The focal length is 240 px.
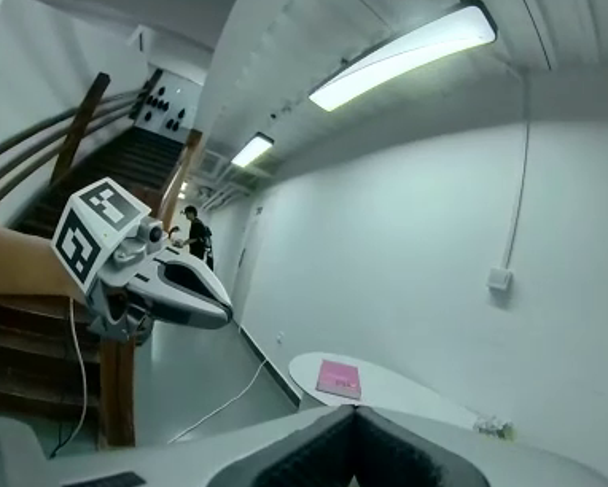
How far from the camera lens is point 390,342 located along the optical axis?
3.829ft

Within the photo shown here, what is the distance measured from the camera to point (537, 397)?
0.49 meters

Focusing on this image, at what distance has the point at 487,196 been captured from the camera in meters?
0.95

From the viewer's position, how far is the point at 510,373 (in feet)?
2.02

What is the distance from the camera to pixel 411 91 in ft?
5.16

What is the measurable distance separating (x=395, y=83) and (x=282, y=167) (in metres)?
2.34

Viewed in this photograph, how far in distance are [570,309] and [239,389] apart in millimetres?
2261

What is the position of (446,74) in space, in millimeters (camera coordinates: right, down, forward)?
(854, -1168, 1273)

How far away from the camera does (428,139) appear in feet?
4.60

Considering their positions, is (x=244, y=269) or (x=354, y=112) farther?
(x=244, y=269)

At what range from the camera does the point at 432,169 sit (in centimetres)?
130.3

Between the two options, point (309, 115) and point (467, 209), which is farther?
point (309, 115)

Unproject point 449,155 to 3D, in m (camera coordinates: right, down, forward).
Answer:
(0.818, -0.551, 1.222)

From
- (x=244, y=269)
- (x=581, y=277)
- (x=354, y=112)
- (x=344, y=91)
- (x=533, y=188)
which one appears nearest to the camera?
(x=581, y=277)

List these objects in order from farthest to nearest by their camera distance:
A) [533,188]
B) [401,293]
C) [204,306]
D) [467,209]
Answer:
[401,293] → [467,209] → [533,188] → [204,306]

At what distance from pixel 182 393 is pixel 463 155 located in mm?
2462

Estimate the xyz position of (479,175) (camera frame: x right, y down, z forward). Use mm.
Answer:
(869, -384, 1015)

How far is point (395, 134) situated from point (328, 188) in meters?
0.80

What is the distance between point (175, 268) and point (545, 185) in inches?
50.42

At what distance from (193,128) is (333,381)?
3.24 meters

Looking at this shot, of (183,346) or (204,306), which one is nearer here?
(204,306)

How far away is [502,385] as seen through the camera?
2.047 feet

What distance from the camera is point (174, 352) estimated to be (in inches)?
86.78
